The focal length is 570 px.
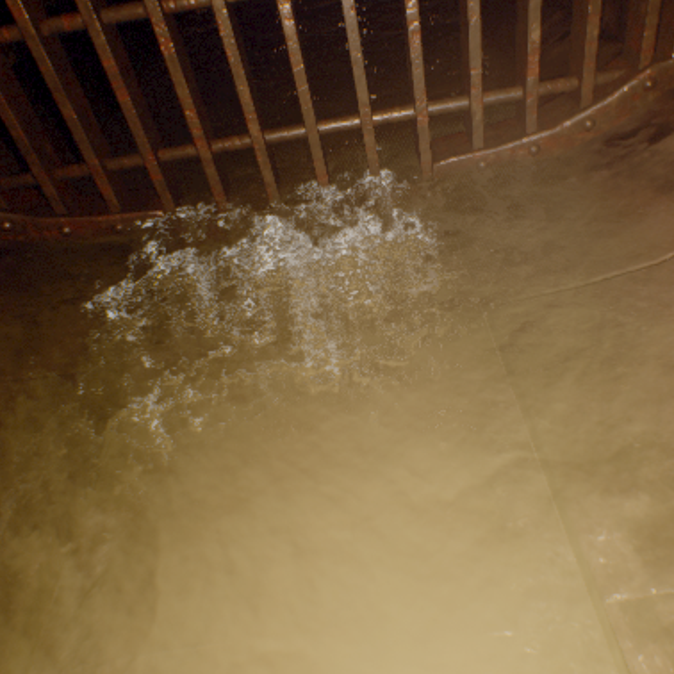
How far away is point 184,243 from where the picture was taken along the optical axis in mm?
3441

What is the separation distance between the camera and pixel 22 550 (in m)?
1.98

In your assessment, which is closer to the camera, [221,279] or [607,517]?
[607,517]

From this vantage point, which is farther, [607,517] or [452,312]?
[452,312]

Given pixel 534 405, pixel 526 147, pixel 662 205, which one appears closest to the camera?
pixel 534 405

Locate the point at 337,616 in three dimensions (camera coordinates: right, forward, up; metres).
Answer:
(0.01, 1.74, -0.82)

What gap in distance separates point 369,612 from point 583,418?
3.04 feet

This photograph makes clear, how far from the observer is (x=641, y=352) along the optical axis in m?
2.03

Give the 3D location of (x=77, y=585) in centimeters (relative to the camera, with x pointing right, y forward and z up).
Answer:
(-84, 199, -81)

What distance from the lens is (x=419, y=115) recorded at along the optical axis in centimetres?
299

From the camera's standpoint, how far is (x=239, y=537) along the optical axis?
1997 millimetres

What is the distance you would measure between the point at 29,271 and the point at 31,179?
21.0 inches

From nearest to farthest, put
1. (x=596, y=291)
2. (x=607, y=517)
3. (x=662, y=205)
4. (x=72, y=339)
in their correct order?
(x=607, y=517), (x=596, y=291), (x=662, y=205), (x=72, y=339)

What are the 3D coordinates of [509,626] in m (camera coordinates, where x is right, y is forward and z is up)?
(0.49, 1.62, -0.81)

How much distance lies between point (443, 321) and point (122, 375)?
1463 mm

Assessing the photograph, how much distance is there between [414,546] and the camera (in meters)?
1.85

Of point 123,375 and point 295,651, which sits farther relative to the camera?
point 123,375

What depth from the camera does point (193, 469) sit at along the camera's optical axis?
7.37 feet

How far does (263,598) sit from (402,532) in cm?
47

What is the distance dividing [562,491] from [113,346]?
79.0 inches

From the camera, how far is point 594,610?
1.60 meters

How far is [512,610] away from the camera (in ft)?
5.41

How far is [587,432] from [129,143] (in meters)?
4.03
